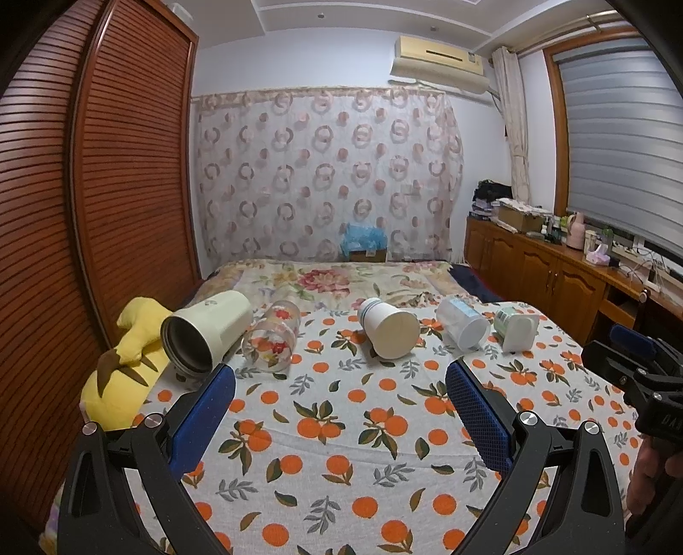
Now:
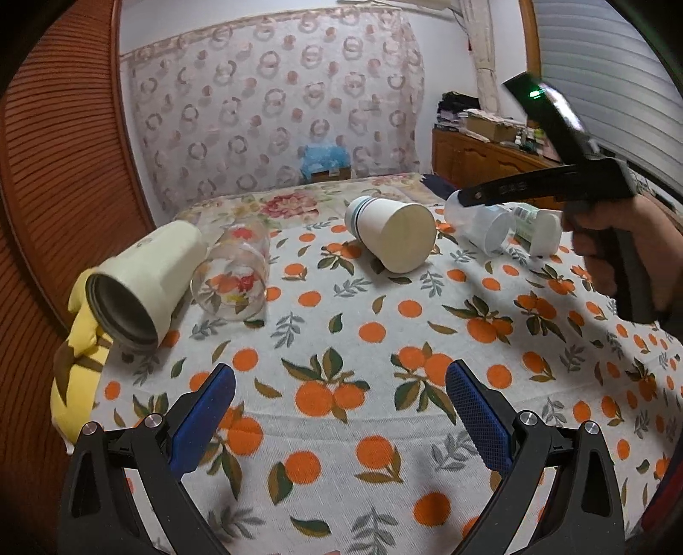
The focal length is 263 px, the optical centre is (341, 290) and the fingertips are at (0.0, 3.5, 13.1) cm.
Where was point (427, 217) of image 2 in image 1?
[412, 321]
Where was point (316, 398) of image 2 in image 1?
[310, 428]
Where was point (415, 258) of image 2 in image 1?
[400, 350]
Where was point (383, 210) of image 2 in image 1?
[380, 314]
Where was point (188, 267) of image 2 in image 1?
[239, 328]
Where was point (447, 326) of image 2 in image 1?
[410, 399]
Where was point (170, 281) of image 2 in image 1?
[226, 335]
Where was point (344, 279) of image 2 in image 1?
[348, 358]
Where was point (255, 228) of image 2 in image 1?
[291, 311]
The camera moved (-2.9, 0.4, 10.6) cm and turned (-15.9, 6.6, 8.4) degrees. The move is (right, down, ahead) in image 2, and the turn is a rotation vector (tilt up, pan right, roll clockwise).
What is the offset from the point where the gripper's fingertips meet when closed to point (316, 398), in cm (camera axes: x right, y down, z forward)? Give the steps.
Same point in image 1: (310, 428)
Lens distortion: too large to triangulate
Estimated depth ≈ 16.2 cm
Right of the camera ≈ -1.7 cm
Down from the camera ≈ 7.1 cm
Offset = (right, down, depth) - fingertips = (-1.7, 7.1, 16.2) - (0.0, 3.5, 13.1) = (-1.7, 3.6, 3.1) cm
Between the fingers? no
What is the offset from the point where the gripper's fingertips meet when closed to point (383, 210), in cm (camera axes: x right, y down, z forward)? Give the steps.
Same point in image 1: (380, 314)
Lens distortion: small
Corrected for the turn = (380, 314) rotated by (15.9, -6.6, -8.4) degrees = (347, 237)
Parallax in x = 347 - 383 = -36 px
Pixels from centre = 347 - 341 = 6 px
Depth = (focal length * move right - pixels from centre * move ahead) / parallax = (263 * (-2.9) - 6 * 10.6) / (-36) = (-762.7 - 63.6) / (-36) = -826.3 / (-36) = 23.0 cm
Right of the camera ≈ 3.8 cm
Down from the camera ≈ -7.3 cm
Offset = (right, down, depth) - fingertips = (3.8, -7.3, 23.0) - (0.0, 3.5, 13.1) = (3.8, -10.8, 9.9) cm
Between the fingers? no
